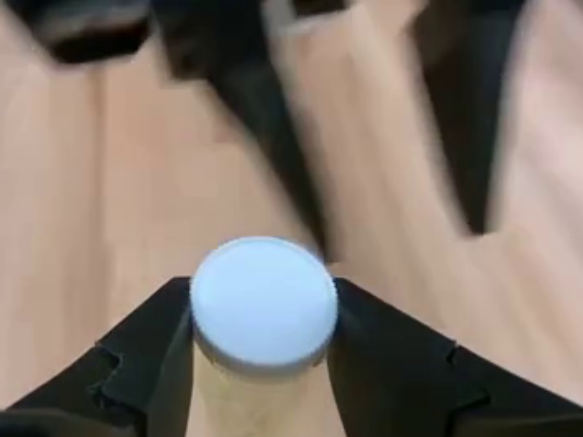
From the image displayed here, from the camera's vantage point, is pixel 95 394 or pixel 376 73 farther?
pixel 376 73

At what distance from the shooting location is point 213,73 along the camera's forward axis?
142mm

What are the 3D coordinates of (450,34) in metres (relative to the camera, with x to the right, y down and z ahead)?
(0.043, -0.050, 0.153)

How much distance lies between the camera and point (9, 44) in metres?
0.37

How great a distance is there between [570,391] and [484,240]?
3.34 inches

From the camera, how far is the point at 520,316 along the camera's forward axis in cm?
29.2

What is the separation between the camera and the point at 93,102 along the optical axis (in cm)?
34.5

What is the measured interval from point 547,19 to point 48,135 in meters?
0.39

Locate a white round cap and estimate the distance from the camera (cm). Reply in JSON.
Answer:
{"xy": [263, 303], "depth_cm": 10.0}

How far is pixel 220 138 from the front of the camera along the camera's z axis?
1.110 ft

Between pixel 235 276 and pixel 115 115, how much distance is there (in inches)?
10.72

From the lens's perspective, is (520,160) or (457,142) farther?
(520,160)

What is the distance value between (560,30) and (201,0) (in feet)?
1.28

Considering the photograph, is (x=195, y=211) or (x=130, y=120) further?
(x=130, y=120)

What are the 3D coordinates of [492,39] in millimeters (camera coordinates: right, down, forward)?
(53, -48, 150)

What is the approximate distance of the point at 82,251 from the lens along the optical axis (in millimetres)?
281

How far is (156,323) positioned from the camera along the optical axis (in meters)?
0.08

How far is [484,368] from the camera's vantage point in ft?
0.24
